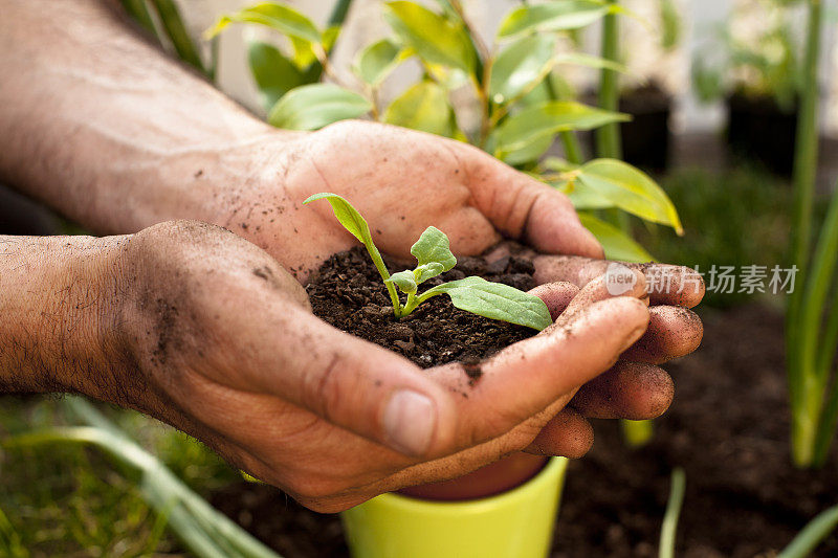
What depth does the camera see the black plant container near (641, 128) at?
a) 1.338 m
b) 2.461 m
a)
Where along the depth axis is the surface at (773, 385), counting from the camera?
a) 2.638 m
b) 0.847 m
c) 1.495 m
b)
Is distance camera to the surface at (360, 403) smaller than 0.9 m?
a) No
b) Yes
b)
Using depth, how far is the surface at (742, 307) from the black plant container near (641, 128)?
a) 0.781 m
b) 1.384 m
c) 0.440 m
c)
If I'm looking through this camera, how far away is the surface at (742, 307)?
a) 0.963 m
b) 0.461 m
a)
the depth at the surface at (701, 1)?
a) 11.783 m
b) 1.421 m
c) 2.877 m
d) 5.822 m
b)
